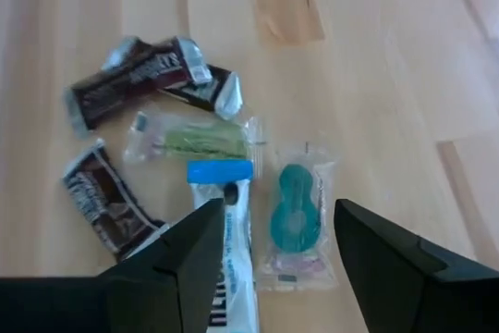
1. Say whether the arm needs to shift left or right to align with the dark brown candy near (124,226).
Left.
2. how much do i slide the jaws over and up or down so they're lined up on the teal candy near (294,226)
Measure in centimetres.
Right by 0.7 cm, down by 2.4 cm.
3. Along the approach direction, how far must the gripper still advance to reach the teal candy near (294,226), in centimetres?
3.1 cm.
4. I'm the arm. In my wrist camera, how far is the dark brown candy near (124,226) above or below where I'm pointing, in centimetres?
Down by 2.5 cm.
